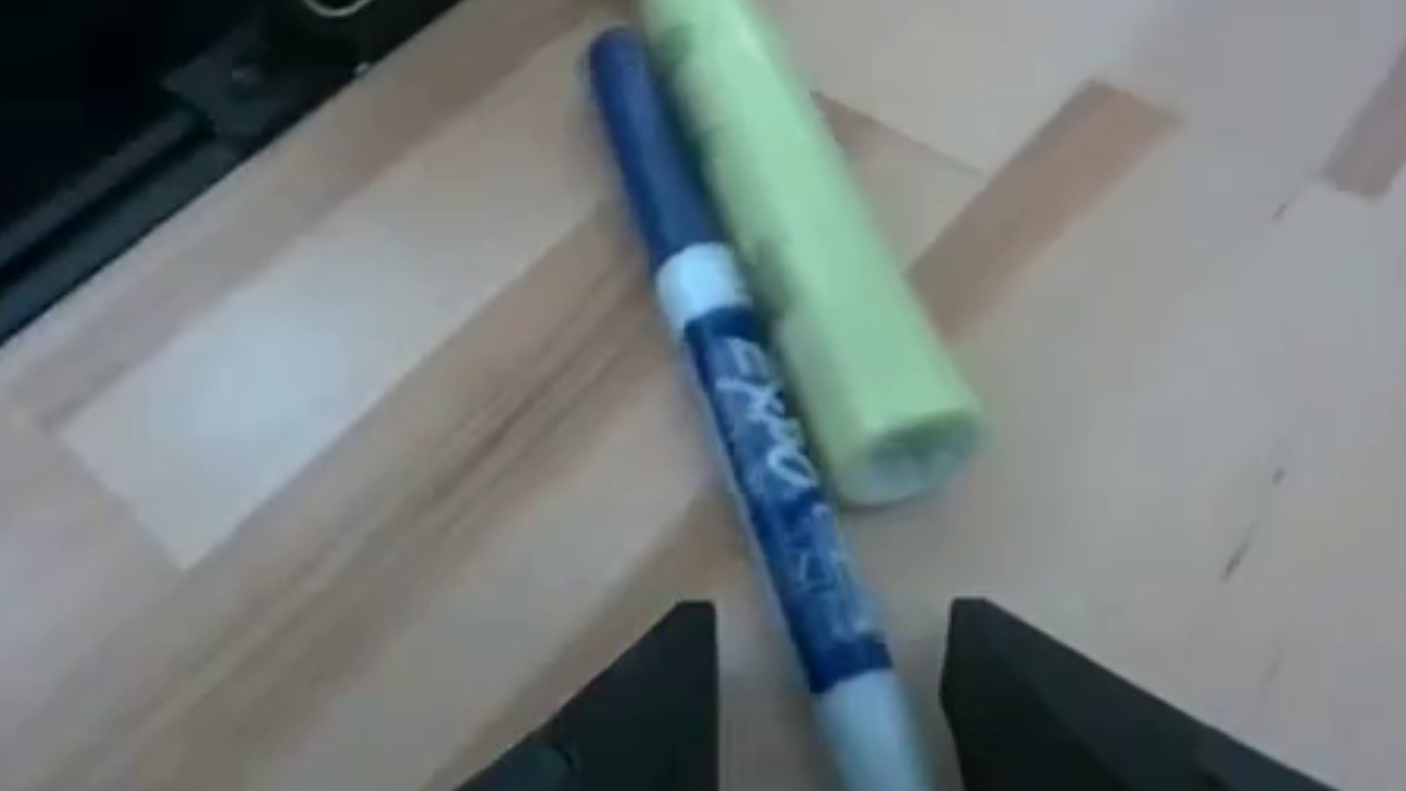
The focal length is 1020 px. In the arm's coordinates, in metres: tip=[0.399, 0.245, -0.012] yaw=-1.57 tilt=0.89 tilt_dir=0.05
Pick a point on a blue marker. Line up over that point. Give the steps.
Blue marker: at (751, 428)
Where the gripper would land: (836, 633)
Error right in the image ≈ -0.008 m
Error up in the image ≈ 0.018 m
Image right, in the arm's axes = (cos(yaw), sin(yaw)) = (cos(-1.57), sin(-1.57)) = (0.001, -1.000)
Image up, in the arm's axes = (-sin(yaw), cos(yaw)) = (1.000, 0.001)
Move = error right · image right + error up · image up = -0.008 · (0.001, -1.000) + 0.018 · (1.000, 0.001) = (0.018, 0.008) m
New position = tip + move = (0.399, 0.245) + (0.018, 0.008) = (0.417, 0.253) m
Distance to move = √(0.018² + 0.008²) = 0.01970 m
Lined up before the move (within 0.02 m)? 0.01970 < 0.02, so yes
